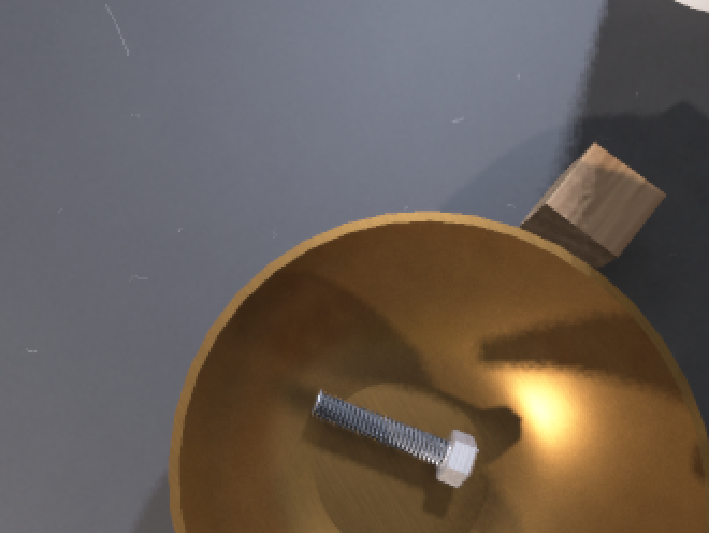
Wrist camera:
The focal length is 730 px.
The bolt at pixel 404,439 to the spot at pixel 445,368, how far? Round it. Use a full sentence.
=> The bolt at pixel 404,439 and the spot at pixel 445,368 sit about 3 centimetres from each other.
The block at pixel 594,207 to the spot at pixel 93,441, how far? Round it. Use a full sentence.
=> The block at pixel 594,207 and the spot at pixel 93,441 sit about 19 centimetres from each other.
The spot at pixel 271,441 to the spot at pixel 409,164, how far? Round it. Use a full sentence.
=> The spot at pixel 271,441 and the spot at pixel 409,164 sit about 12 centimetres from each other.
The spot at pixel 551,177 to the spot at pixel 456,359, how far? Round it. Use a full sentence.
=> The spot at pixel 551,177 and the spot at pixel 456,359 sit about 9 centimetres from each other.
When you look at this picture and think about how far things are from the camera, which would you say is nearer, the bolt at pixel 404,439 or the spot at pixel 551,177? Use a full sentence.
=> Measured from the camera, the closer of the bolt at pixel 404,439 and the spot at pixel 551,177 is the bolt at pixel 404,439.
How far back from the lens is the block at pixel 594,207? Round it. Use a full sentence.
=> The z-distance from the camera to the block at pixel 594,207 is 27 centimetres.
